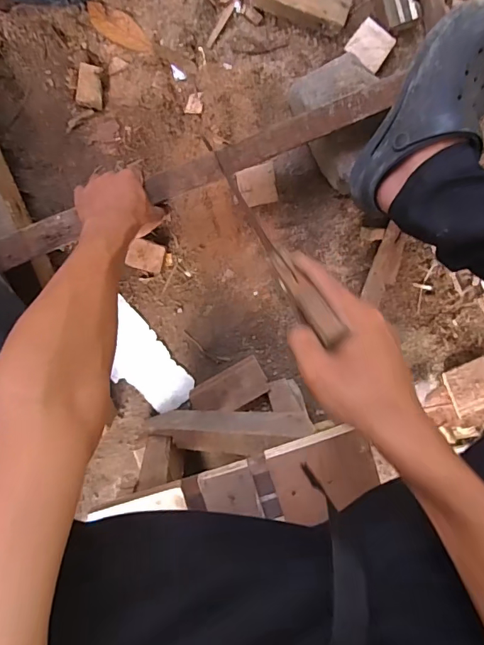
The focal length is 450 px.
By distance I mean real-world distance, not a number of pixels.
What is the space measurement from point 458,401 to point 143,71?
733mm

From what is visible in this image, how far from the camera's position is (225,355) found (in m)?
0.727

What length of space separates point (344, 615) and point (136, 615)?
0.425 feet

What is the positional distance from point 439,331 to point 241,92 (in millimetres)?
505

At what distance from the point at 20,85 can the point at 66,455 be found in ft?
1.957

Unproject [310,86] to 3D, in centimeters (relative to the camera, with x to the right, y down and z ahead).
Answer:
(9.4, -32.6, 59.7)

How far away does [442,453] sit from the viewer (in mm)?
300

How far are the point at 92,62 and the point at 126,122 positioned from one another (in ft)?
0.327

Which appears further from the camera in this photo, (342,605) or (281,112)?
(281,112)

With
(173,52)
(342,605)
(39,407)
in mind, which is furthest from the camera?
(173,52)

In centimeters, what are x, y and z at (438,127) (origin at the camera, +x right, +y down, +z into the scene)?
(23.3, -23.2, 52.2)

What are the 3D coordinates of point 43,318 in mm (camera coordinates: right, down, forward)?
(-137, -4, 306)

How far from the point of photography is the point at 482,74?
50.9 cm

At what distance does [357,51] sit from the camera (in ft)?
2.123

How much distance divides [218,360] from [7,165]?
0.423 m

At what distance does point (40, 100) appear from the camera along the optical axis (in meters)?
0.623

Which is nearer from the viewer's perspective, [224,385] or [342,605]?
[342,605]

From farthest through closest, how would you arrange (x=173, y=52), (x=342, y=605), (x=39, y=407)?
(x=173, y=52) > (x=342, y=605) > (x=39, y=407)

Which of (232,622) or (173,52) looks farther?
(173,52)

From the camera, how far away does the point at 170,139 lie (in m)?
0.660

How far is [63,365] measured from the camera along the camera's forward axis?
0.945 ft

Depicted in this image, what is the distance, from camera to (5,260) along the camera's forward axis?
535 mm

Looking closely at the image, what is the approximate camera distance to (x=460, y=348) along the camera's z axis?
2.552 ft
